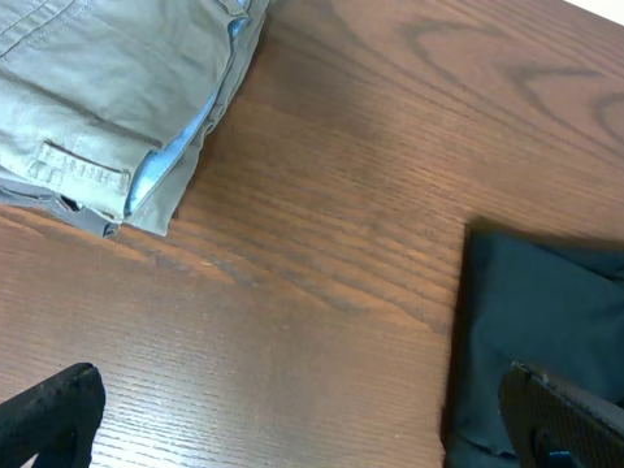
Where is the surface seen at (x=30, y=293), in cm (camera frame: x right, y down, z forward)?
(-18.9, 4.0, 27.8)

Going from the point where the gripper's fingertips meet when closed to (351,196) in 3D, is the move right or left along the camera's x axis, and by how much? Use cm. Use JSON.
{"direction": "right", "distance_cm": 3.5}

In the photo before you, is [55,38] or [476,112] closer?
[55,38]

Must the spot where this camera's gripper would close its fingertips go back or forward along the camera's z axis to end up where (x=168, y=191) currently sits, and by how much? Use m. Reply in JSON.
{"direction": "forward", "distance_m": 0.173}

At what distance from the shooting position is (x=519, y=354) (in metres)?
0.326

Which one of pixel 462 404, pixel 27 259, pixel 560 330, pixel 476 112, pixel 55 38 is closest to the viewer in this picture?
pixel 55 38

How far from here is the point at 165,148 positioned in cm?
25.8

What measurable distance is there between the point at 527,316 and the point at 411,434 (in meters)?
0.129

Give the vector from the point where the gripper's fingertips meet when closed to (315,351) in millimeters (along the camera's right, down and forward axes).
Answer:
(5, 55, 223)

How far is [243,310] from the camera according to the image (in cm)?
31.0

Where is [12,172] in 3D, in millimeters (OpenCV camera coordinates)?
(-169, -35, 233)

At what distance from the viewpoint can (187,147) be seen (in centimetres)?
26.9

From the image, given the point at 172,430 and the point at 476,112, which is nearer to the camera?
the point at 172,430

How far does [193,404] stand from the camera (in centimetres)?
29.2

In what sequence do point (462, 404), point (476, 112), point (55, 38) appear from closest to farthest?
point (55, 38) < point (462, 404) < point (476, 112)

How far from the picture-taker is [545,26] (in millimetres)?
417

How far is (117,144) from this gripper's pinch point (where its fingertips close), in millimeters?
192

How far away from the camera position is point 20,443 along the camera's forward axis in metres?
0.067

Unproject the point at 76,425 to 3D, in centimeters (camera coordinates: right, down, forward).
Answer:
(-4.8, 3.9, 8.4)

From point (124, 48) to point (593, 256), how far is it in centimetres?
41.2

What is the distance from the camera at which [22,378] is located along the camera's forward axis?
0.885ft

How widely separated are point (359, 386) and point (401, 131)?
21.2 cm

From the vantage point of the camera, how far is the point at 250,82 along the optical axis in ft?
1.105

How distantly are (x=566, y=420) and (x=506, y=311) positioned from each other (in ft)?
0.905

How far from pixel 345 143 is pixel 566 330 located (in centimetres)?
23.2

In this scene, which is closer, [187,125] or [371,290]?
[187,125]

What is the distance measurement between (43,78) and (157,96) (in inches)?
2.56
